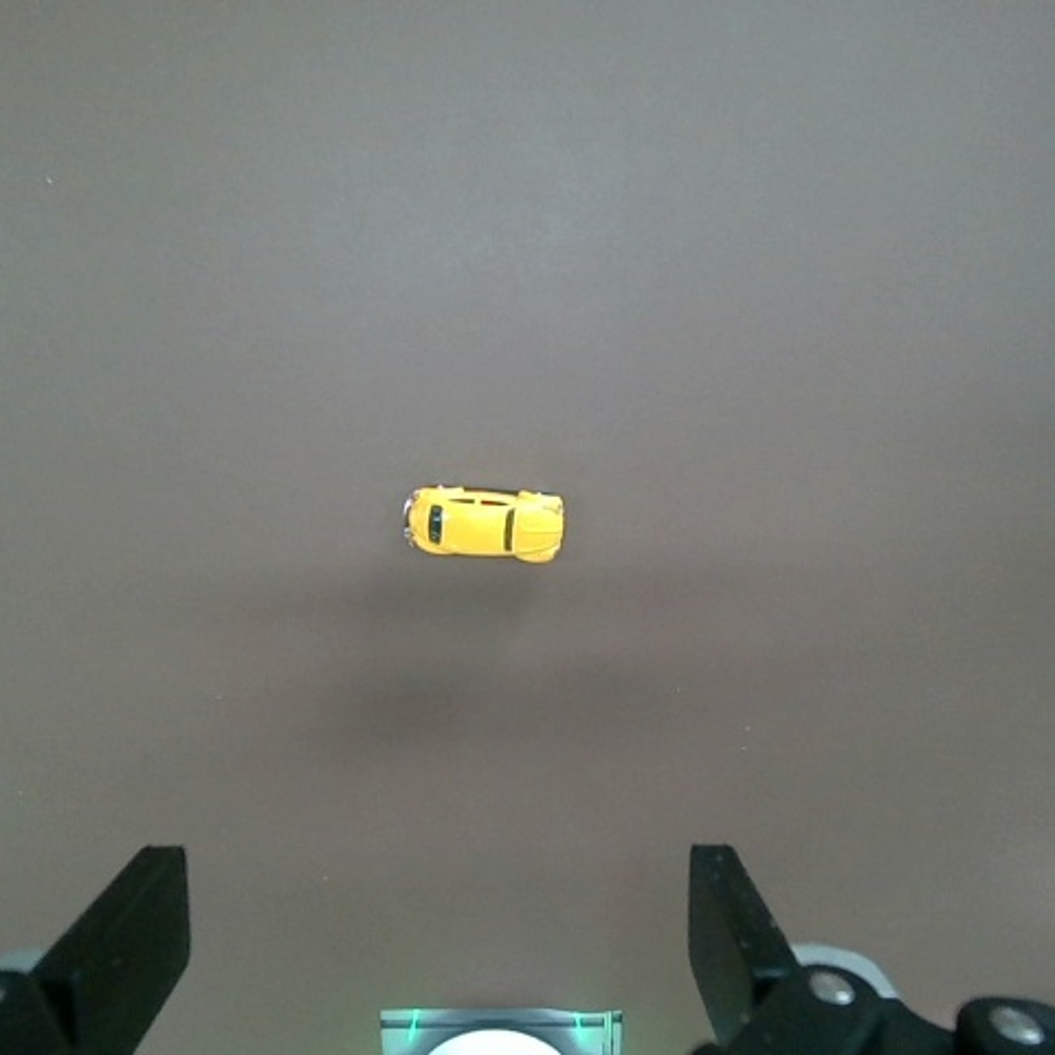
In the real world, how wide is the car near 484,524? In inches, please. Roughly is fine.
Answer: 2 in
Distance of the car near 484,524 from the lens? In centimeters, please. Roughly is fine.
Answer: 57 cm
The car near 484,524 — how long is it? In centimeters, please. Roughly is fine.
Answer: 11 cm
